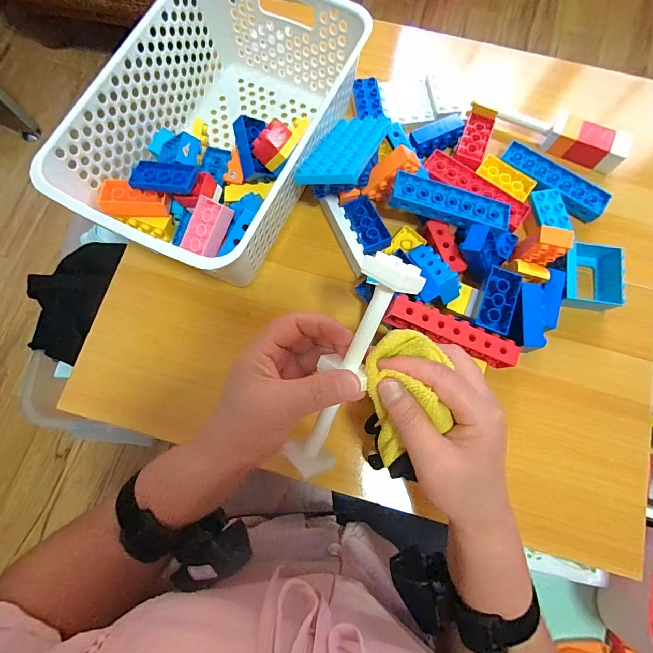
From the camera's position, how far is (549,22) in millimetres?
1185

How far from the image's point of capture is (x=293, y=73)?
1.495 feet

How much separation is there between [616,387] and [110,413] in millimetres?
537

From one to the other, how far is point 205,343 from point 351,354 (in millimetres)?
211

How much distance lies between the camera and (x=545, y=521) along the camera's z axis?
0.367 meters

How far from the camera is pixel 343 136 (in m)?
0.396

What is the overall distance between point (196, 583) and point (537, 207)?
48.4 cm

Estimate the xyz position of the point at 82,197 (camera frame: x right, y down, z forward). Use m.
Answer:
(-0.246, -0.130, 0.365)

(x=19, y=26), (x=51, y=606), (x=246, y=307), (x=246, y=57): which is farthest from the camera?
(x=19, y=26)

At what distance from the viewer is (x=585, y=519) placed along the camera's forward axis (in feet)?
1.208

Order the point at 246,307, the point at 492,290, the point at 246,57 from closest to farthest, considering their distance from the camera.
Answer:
the point at 492,290
the point at 246,307
the point at 246,57

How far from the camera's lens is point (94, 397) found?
0.388m

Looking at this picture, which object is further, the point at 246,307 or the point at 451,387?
the point at 246,307

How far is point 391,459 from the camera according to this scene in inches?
10.60

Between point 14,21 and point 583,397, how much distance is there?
1725mm

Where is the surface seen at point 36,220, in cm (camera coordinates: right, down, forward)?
(-77.5, -28.6, 97.5)

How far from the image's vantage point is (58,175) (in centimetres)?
33.7

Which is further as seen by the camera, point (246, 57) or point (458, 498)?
point (246, 57)

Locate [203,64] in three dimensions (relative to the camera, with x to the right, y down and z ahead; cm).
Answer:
(-15.1, -32.2, 44.2)

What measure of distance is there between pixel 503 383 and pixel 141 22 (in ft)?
1.690

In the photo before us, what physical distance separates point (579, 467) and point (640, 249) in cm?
26.5

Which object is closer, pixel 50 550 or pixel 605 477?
pixel 50 550

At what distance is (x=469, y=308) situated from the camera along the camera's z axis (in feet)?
1.234
